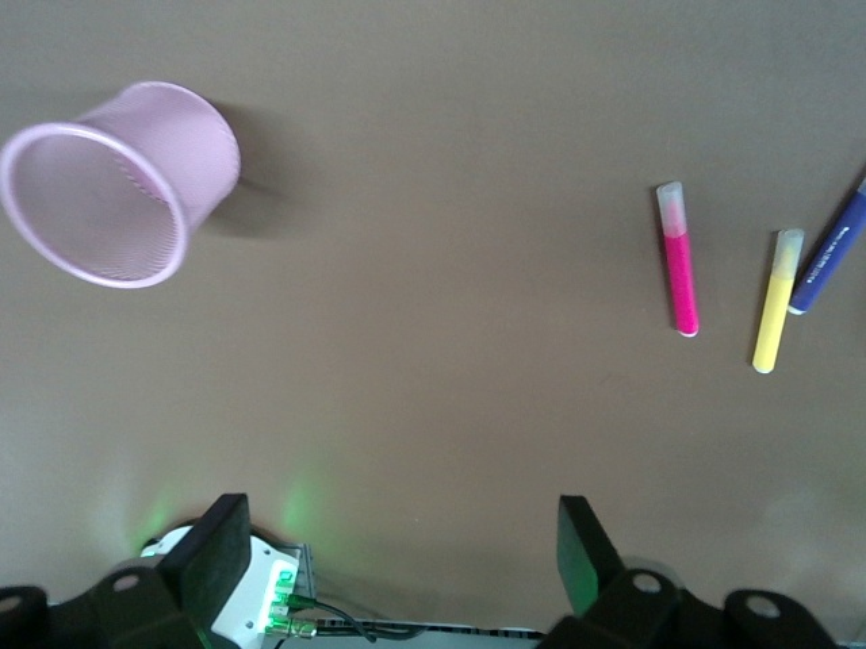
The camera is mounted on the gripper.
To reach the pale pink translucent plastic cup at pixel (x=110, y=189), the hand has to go left.
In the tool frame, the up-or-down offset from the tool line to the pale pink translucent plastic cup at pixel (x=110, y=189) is 0.13 metres up.
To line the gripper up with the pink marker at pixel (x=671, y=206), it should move 0.17 metres to the right and 0.13 metres up.
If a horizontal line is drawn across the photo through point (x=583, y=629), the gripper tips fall above it.
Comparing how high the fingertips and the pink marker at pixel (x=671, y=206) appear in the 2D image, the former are lower.
